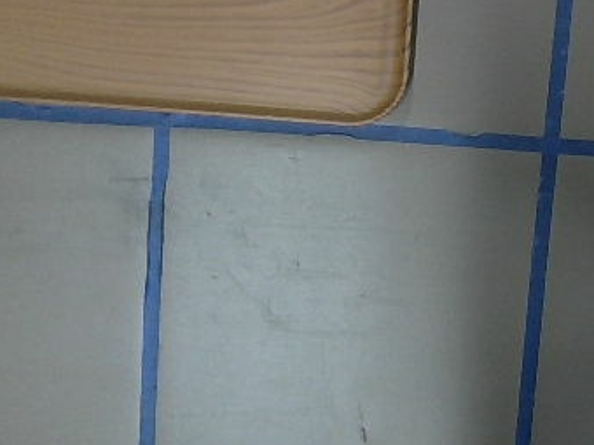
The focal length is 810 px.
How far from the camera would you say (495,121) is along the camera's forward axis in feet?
1.60

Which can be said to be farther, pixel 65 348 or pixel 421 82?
pixel 65 348

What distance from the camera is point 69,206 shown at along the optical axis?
0.53m

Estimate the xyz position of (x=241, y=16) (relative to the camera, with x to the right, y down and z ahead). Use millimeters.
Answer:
(-33, -125, 496)

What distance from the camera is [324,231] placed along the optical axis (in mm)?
510

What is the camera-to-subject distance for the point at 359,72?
0.49 metres

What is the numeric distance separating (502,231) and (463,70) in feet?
0.34

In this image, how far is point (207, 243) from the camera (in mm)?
520

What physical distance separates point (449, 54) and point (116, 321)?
10.57 inches

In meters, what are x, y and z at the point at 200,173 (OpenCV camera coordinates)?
(-0.059, -0.031, 0.514)

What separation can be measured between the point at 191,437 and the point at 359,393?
0.366 ft

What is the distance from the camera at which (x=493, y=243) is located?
19.63 inches

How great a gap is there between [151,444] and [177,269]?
11.6 cm

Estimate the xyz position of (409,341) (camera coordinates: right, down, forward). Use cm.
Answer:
(7.2, 7.6, 51.4)

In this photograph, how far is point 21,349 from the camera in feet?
1.79

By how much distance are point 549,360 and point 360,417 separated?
12.6 centimetres

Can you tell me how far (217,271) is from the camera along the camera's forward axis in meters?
0.52

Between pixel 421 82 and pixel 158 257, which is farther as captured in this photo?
pixel 158 257

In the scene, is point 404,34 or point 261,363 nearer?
point 404,34

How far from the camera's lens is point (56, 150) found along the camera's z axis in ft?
1.72

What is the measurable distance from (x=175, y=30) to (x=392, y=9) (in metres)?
0.13
